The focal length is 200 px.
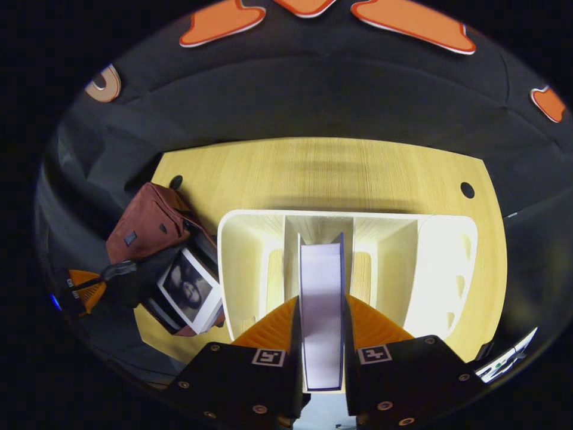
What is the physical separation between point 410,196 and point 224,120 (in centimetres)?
45.8

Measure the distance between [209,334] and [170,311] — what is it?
0.106 m

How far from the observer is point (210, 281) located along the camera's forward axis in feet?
1.008

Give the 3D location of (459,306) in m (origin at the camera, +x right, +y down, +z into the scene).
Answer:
(0.235, 0.145, 0.152)

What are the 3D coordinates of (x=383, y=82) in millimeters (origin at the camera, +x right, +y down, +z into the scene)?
(133, -228, 191)

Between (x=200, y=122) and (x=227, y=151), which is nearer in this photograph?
(x=200, y=122)

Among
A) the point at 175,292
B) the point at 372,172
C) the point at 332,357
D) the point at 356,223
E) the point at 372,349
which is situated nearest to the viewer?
the point at 372,349

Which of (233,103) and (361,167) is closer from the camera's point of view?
(233,103)

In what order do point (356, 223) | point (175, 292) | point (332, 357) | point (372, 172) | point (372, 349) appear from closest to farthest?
point (372, 349) < point (332, 357) < point (356, 223) < point (175, 292) < point (372, 172)

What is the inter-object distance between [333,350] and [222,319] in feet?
0.977

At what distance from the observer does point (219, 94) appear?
24.9cm

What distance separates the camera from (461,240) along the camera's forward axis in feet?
0.554

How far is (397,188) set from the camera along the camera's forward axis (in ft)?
1.282

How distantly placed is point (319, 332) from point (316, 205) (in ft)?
1.031

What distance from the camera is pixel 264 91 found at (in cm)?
25.0

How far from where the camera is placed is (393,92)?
20.8 centimetres

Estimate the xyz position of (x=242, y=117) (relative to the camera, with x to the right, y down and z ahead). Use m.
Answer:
(-0.095, -0.218, 0.328)

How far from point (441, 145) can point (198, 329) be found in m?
0.750

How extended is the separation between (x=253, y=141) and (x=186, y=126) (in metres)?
0.194

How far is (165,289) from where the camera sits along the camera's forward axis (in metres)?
0.328

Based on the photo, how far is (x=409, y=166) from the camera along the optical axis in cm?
40.1

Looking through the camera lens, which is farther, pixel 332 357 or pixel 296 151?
pixel 296 151

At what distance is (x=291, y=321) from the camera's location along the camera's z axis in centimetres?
10.7
